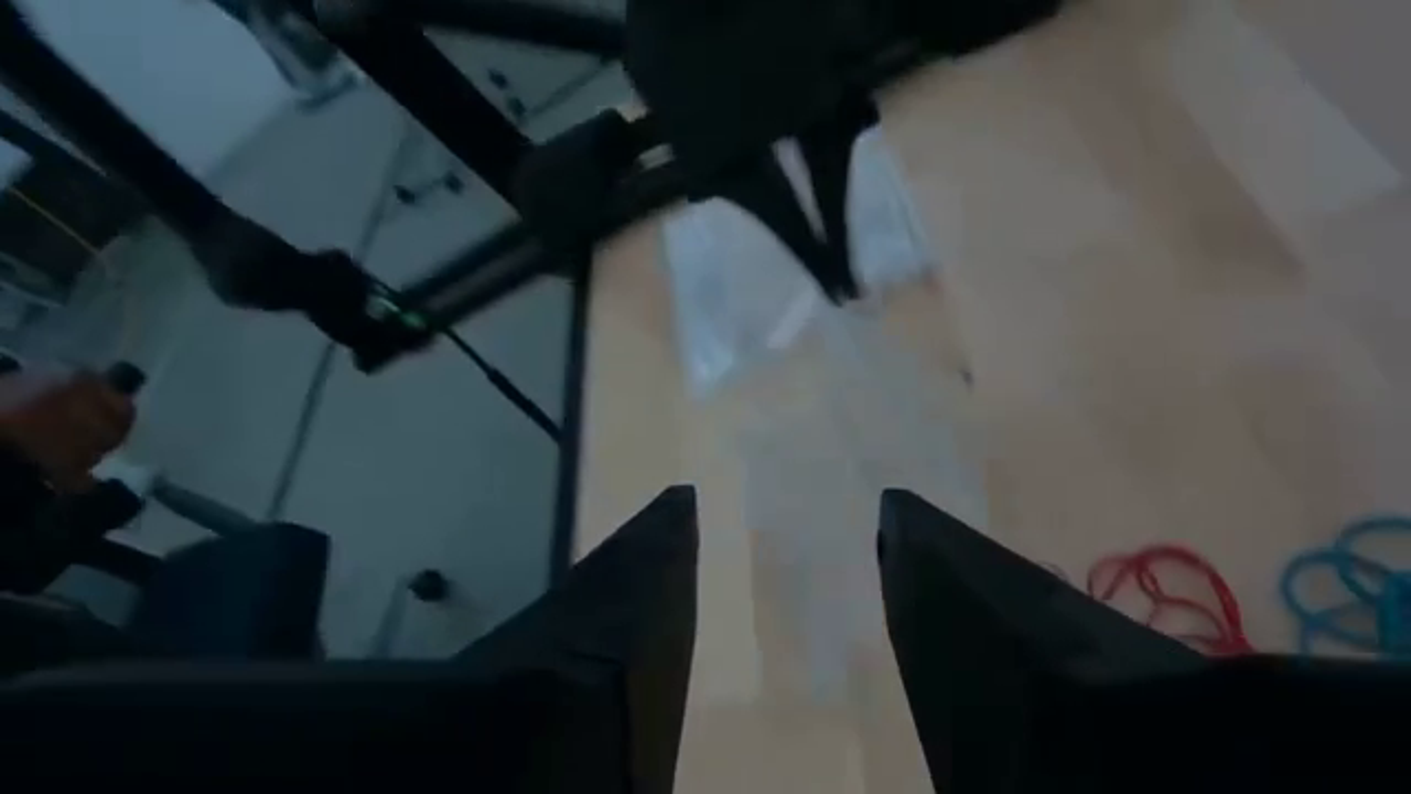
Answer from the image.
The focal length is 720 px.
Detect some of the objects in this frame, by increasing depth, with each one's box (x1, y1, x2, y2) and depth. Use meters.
red string: [1087, 545, 1254, 655]; 0.263 m
clear plastic bag: [739, 307, 988, 704]; 0.360 m

